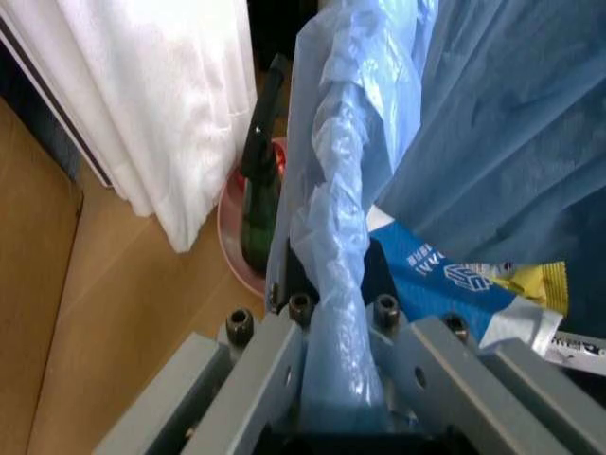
[INFO] camera depth of the spot at column 167, row 236: 48.2cm
[INFO] the spot at column 59, row 81/the spot at column 218, row 194 farther from lens: The spot at column 218, row 194
[INFO] distance from camera to the spot at column 88, row 152: 44.8cm
[INFO] the spot at column 112, row 393 → the spot at column 88, row 152 length: 26.0cm
[INFO] the spot at column 172, row 154 z distance from camera: 38.6cm
[INFO] depth reading for the spot at column 66, row 80: 32.9cm
[INFO] camera depth of the spot at column 112, row 393: 40.0cm
[INFO] 3D dist the spot at column 167, row 236 to the spot at column 218, row 194: 9.4cm
